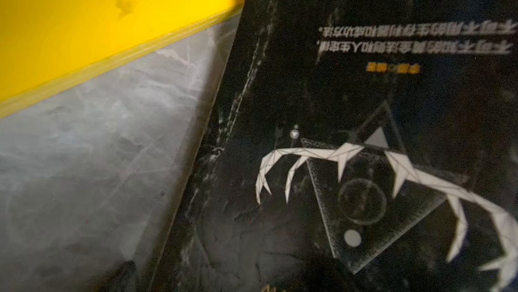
**How far laterally do the gripper fingers have to travel to be aligned with the cover at x=391, y=144, in centimetres? Number only. Positive means left.**
-5.8

**How far is the cover at x=391, y=144 from me, looking through this camera, in centimetres? Number only.**
8.5

